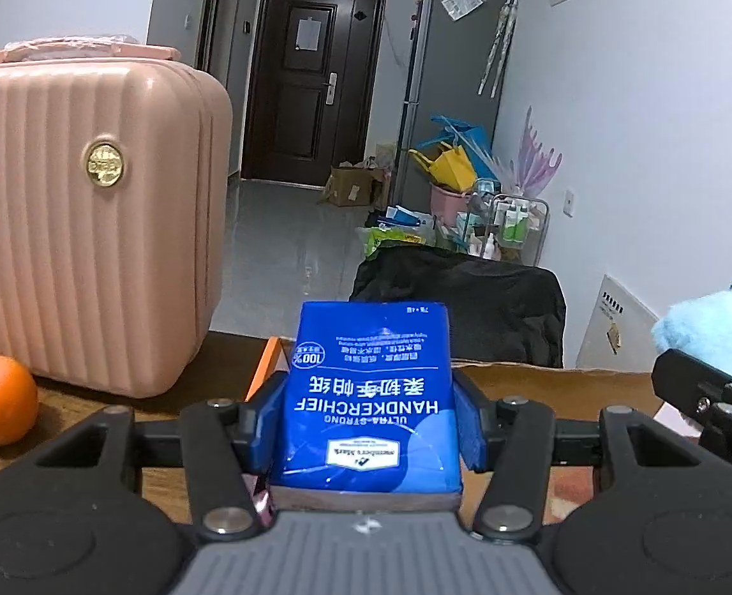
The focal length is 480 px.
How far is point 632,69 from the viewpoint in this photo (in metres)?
1.190

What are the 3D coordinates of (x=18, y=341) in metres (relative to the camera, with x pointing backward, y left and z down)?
(-0.284, 0.257, 0.037)

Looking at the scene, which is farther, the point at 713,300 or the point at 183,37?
the point at 183,37

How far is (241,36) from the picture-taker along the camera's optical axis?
11.771 feet

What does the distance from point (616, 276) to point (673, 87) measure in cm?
57.7

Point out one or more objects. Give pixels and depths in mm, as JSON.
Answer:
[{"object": "ribbed pink hard-shell case", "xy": [46, 226], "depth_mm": 251}, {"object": "orange-edged cardboard box", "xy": [557, 382], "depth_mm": 324}, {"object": "glossy rectangular blue tissue pack", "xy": [369, 398], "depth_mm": 136}]

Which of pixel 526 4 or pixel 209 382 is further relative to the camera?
pixel 526 4

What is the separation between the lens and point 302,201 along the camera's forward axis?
160.94 inches

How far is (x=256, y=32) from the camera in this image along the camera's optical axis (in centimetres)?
392.4

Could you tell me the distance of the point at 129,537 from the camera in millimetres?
53

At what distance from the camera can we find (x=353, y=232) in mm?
3442

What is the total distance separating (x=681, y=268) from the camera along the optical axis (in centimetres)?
97.2

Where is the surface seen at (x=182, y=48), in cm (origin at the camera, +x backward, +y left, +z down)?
(-252.4, 115.6, -153.2)

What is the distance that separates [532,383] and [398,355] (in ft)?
0.695

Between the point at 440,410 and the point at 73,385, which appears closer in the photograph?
the point at 440,410

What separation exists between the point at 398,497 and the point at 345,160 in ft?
15.062

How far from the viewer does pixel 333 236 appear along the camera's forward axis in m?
3.320

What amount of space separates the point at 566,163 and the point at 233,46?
2979 millimetres
